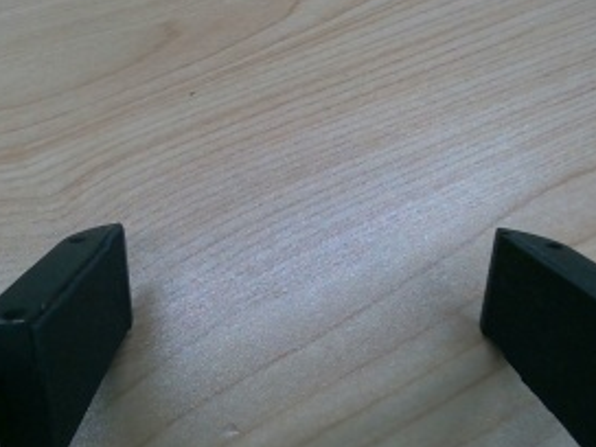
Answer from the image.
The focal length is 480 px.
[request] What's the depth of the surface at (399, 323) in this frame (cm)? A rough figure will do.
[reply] 11 centimeters
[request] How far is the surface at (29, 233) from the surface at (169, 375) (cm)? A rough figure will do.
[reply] 5 centimeters
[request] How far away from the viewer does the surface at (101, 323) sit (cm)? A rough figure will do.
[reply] 7 centimeters
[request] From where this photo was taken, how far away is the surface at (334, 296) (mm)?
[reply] 110 millimeters
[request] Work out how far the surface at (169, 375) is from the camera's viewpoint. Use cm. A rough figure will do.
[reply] 10 centimeters
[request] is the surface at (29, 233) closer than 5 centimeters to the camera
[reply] no
